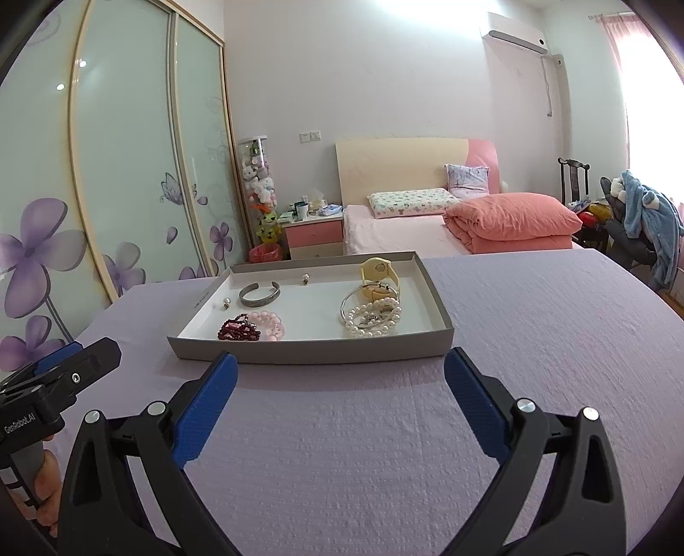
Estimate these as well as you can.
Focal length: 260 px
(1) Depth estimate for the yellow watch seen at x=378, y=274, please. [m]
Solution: Around 0.39 m.
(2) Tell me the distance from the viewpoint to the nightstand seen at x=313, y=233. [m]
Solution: Maybe 2.01 m.
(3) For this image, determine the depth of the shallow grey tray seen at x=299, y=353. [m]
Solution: I'd say 0.25 m.
